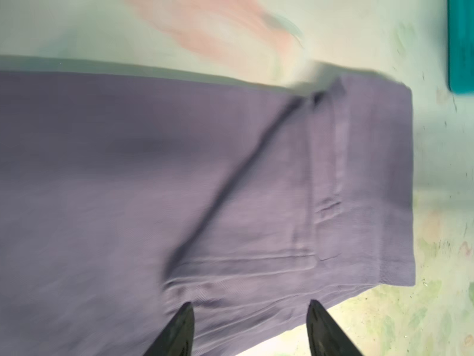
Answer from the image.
Forward gap along the approach axis between gripper tips and the fabric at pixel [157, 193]? Answer: The fabric lies ahead of the gripper tips, along the gripper axis, by 10.1 cm.
Tell me how to nudge the arm so it's aiming right at the fabric. Answer: The sideways and vertical offset from the gripper's axis to the fabric is 8.4 cm left and 0.2 cm up.
